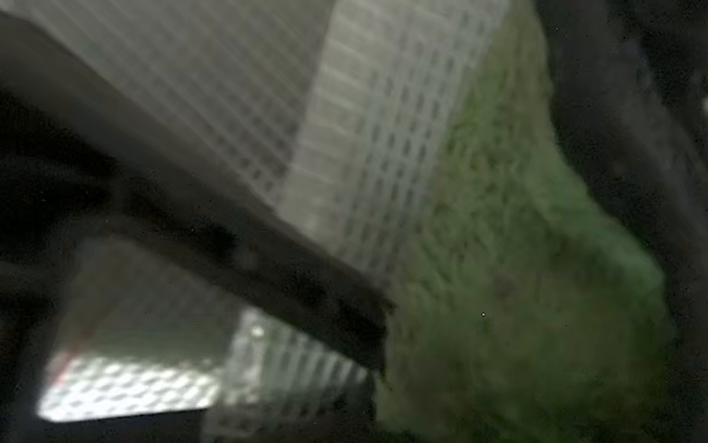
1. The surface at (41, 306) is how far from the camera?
Around 0.071 m
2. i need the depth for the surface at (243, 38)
Around 0.113 m
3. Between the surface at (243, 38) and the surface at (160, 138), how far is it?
Around 0.043 m
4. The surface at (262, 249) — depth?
Around 0.085 m
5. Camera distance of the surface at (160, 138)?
Around 0.076 m
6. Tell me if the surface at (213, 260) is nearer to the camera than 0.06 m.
No
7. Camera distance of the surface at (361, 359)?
Around 0.094 m
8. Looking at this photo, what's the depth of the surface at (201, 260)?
Around 0.081 m
